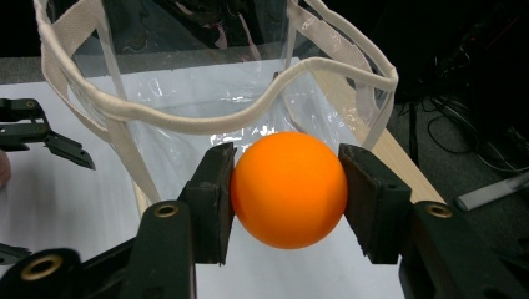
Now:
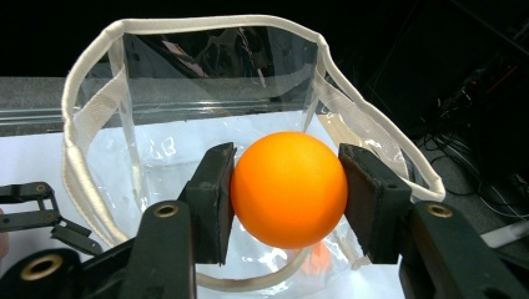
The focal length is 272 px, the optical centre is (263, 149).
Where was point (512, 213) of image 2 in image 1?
[508, 168]
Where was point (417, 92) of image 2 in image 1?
[413, 52]
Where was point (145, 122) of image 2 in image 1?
[130, 71]
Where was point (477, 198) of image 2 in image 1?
[474, 156]
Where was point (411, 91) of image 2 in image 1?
[407, 51]
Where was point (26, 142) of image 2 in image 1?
[18, 89]
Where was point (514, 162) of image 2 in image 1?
[511, 117]
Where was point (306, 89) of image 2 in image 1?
[284, 20]
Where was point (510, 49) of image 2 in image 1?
out of view
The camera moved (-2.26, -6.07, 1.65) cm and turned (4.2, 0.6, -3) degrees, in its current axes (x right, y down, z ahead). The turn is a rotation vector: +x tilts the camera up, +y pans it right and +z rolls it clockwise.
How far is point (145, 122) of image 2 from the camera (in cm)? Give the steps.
Same point in image 1: (130, 71)
Lens distortion: small
With the camera's turn undone = (130, 71) rotated by (-4.2, -0.6, 3) degrees = (133, 85)
Disparity in y = 85 - 122 = -37 px
Pixels from centre = 85 - 149 = -64 px
Depth = (focal length · move down - pixels from centre · move ahead) / disparity = (272 · (-6.07) - (-64) · 1.65) / (-37) = (-1651.04 - (-105.6)) / (-37) = -1545.44 / (-37) = 41.8 cm
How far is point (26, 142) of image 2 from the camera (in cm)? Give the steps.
Same point in image 1: (18, 89)
Lens distortion: small
With the camera's turn undone = (18, 89) rotated by (-4.2, -0.6, 3) degrees = (20, 96)
Disparity in y = 96 - 142 = -46 px
Pixels from centre = 96 - 149 = -53 px
Depth = (focal length · move down - pixels from centre · move ahead) / disparity = (272 · (-6.07) - (-53) · 1.65) / (-46) = (-1651.04 - (-87.45)) / (-46) = -1563.59 / (-46) = 34.0 cm
